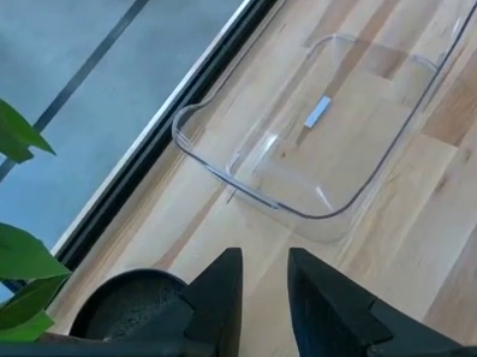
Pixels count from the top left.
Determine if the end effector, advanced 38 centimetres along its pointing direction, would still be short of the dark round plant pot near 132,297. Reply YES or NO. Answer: NO
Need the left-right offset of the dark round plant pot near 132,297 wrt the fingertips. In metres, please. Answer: Roughly 0.091 metres left for the dark round plant pot near 132,297.
